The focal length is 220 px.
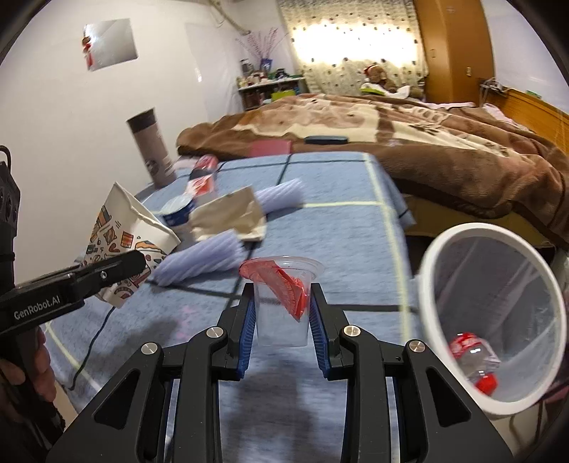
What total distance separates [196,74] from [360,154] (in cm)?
178.7

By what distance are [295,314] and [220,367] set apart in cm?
4.6

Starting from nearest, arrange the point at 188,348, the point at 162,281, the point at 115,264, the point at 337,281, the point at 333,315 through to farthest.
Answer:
1. the point at 188,348
2. the point at 333,315
3. the point at 115,264
4. the point at 337,281
5. the point at 162,281

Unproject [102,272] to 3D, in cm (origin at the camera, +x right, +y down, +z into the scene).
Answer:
(-10.6, 2.2, 9.9)

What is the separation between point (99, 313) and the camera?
8.12 inches

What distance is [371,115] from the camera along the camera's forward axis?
0.831m

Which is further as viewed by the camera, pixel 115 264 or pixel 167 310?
pixel 167 310

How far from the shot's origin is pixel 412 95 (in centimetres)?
161.5

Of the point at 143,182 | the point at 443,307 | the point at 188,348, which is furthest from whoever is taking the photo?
the point at 143,182

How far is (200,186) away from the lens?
34.6 cm

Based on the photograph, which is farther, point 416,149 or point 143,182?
point 143,182

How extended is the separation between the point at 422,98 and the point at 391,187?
7.511ft

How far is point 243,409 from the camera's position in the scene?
0.398ft

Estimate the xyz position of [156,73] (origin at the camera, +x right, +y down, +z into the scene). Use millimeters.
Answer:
(-853, -1135, 1031)

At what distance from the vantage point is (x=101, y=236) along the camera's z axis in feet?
0.395

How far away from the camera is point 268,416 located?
116 mm

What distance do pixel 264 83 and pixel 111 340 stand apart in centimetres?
248.2

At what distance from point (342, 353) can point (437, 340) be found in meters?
0.121

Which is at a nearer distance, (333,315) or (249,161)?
(333,315)

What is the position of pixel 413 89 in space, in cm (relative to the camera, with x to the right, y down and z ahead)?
(140.0, -152.9, 157.9)

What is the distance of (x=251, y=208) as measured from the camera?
262 mm

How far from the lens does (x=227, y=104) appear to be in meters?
1.873

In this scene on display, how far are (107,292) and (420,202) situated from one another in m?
0.649
